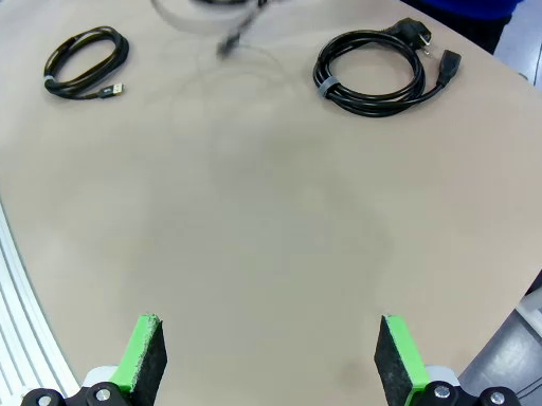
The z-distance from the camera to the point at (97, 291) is 33.0 cm.
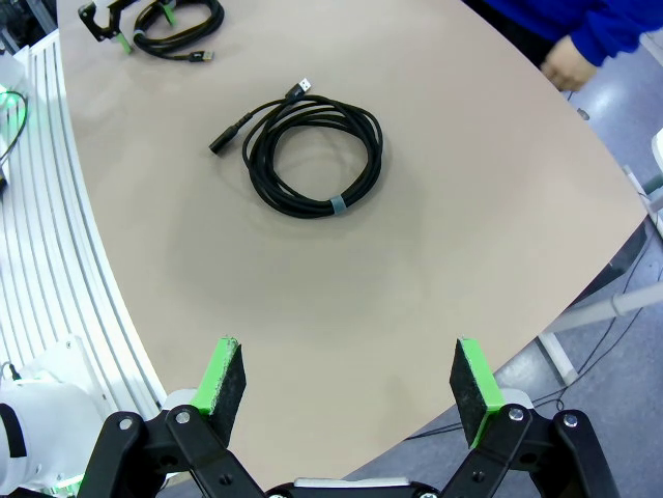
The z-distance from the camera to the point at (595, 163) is 39.4 cm.
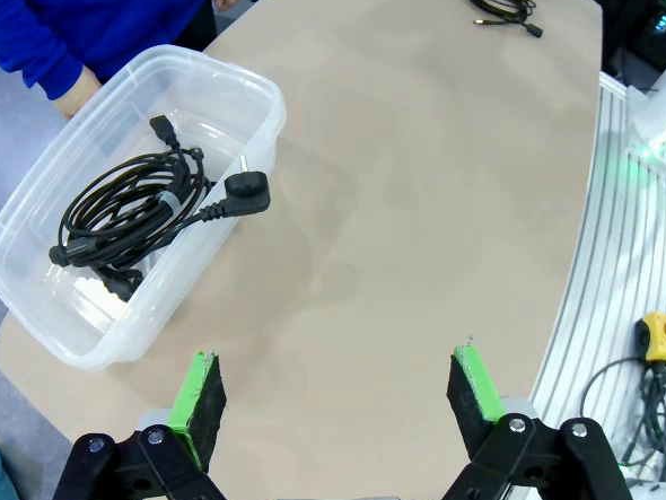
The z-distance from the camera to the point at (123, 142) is 44.8 cm.
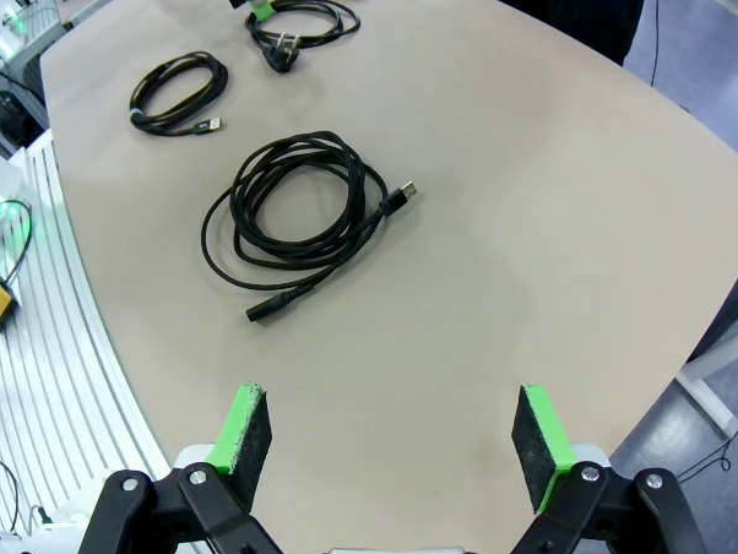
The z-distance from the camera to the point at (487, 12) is 48.9 cm.
